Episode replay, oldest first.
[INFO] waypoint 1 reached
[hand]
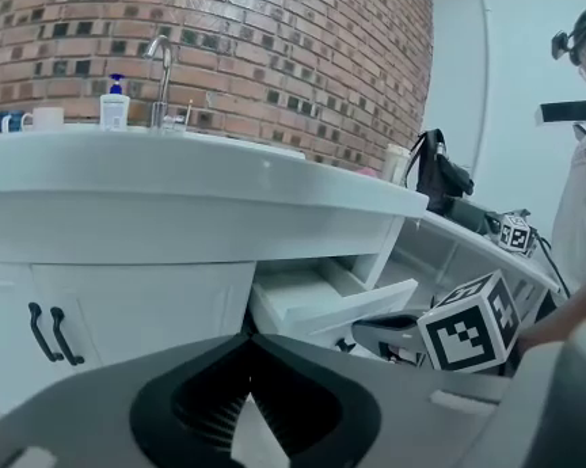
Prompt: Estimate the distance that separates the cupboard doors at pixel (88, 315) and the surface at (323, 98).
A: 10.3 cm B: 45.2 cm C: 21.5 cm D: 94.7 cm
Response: D: 94.7 cm

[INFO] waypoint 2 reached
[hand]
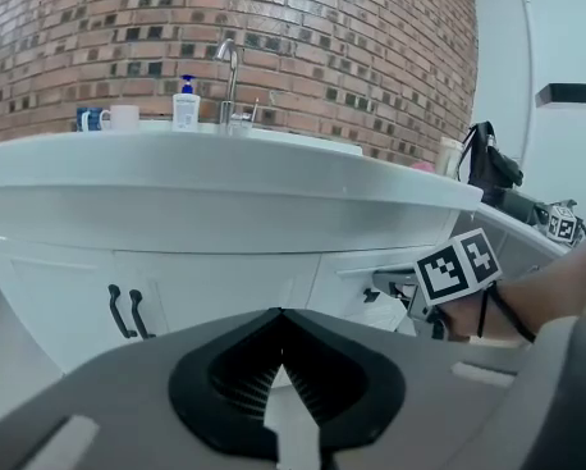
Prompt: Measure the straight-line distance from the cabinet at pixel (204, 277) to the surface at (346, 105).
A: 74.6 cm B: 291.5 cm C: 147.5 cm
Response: A: 74.6 cm

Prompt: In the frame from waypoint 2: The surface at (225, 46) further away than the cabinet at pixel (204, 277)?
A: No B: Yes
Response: B: Yes

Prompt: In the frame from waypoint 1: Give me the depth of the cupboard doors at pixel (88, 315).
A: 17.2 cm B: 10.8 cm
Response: A: 17.2 cm

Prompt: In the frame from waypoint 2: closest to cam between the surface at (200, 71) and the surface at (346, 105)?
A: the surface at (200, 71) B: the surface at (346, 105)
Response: A: the surface at (200, 71)

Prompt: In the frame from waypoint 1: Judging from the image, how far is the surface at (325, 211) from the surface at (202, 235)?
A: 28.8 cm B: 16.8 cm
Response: B: 16.8 cm

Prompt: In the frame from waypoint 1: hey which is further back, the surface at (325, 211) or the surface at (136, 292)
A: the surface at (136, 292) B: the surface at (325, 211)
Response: B: the surface at (325, 211)

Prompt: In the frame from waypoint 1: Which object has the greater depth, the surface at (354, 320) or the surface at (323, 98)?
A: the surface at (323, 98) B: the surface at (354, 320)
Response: A: the surface at (323, 98)

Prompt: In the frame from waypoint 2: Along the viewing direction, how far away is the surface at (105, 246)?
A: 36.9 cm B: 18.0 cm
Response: B: 18.0 cm

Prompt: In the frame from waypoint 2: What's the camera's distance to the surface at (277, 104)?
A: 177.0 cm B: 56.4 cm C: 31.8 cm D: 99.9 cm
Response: B: 56.4 cm

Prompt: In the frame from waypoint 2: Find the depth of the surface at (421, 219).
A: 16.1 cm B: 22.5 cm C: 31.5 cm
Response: C: 31.5 cm

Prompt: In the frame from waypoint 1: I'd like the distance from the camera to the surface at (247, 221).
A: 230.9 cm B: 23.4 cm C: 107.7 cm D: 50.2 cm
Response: B: 23.4 cm

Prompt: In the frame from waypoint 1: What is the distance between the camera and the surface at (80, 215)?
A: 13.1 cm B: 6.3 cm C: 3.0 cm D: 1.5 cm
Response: A: 13.1 cm

